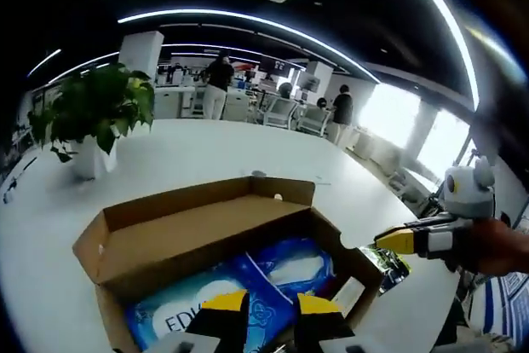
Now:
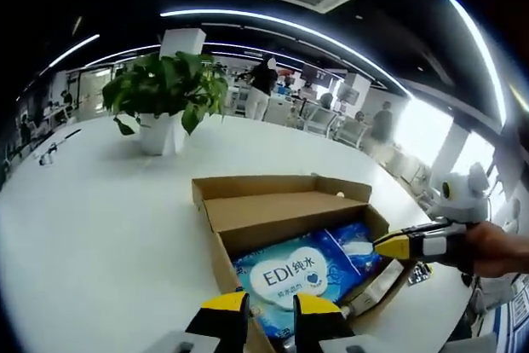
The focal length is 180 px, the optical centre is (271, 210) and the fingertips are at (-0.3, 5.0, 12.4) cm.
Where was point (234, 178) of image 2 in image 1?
[151, 198]
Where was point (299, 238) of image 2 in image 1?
[214, 268]
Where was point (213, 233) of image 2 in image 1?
[95, 285]
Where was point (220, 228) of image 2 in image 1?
[102, 278]
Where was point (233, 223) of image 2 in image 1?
[126, 265]
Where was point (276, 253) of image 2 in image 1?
[182, 292]
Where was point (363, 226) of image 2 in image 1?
[306, 237]
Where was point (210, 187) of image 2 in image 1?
[120, 214]
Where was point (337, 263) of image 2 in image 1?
[262, 298]
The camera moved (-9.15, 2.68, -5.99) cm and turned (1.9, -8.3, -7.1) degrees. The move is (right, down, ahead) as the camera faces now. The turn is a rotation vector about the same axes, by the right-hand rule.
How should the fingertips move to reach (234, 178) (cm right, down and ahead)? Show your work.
Same point in image 1: (151, 198)
Lens distortion: too large to triangulate
Depth by eye ~ 32.7 cm
Right of the camera ~ -6.9 cm
Down from the camera ~ -5.9 cm
From the fingertips = (right, down, depth) - fingertips = (-6.9, -5.9, 32.7) - (-0.3, 5.0, 12.4) = (-6.6, -10.9, 20.3) cm
Between the fingers? no
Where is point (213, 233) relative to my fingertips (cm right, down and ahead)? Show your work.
Same point in image 1: (95, 285)
Lens distortion: too large to triangulate
Depth by eye ~ 17.4 cm
Right of the camera ~ -5.9 cm
Down from the camera ~ 2.3 cm
From the fingertips = (right, down, depth) - fingertips = (-5.9, 2.3, 17.4) - (-0.3, 5.0, 12.4) = (-5.6, -2.7, 5.0) cm
Between the fingers? no
